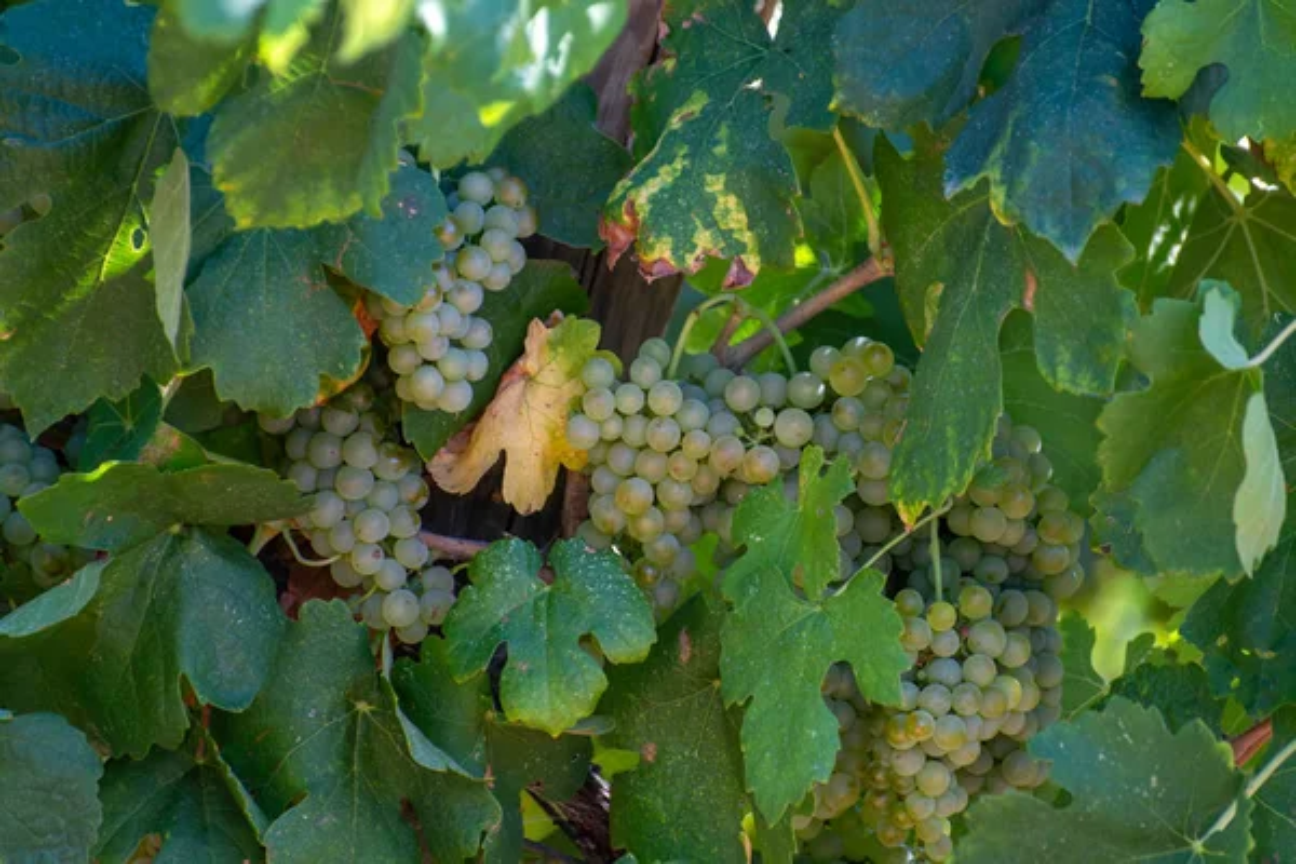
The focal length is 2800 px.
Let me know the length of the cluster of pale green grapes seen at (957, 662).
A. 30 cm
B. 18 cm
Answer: B.
